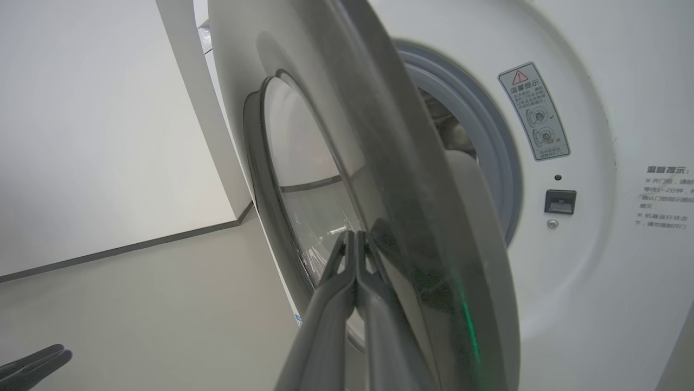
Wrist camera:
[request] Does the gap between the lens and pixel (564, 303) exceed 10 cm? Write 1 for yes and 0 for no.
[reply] 1
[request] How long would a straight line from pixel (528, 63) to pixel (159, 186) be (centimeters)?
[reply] Roughly 154.1 cm.
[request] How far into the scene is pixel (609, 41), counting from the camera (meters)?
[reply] Roughly 0.155 m.
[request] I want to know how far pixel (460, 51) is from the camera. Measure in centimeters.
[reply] Roughly 21.9 cm.
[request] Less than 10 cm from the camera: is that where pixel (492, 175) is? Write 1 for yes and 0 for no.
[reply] 0
